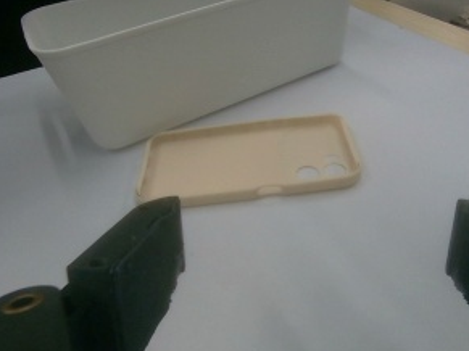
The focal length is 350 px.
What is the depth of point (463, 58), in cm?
37.8
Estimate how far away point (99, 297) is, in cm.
6.4
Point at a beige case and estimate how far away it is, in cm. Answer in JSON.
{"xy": [249, 163], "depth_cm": 28.1}
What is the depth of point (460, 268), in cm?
9.4
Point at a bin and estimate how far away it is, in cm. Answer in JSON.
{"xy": [184, 63], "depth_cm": 28.0}
